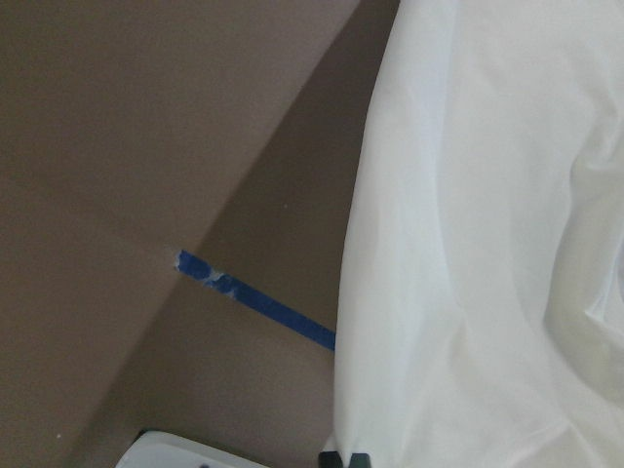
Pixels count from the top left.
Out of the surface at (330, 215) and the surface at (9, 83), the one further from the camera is the surface at (330, 215).
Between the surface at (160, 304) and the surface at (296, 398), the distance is 9.6 centimetres.
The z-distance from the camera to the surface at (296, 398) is 26.1 centimetres.
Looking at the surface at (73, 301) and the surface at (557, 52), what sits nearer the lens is the surface at (73, 301).
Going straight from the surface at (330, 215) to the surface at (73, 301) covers 13.8 centimetres.
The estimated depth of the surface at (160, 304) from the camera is 22.9 centimetres.
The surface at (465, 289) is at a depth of 28.1 centimetres.
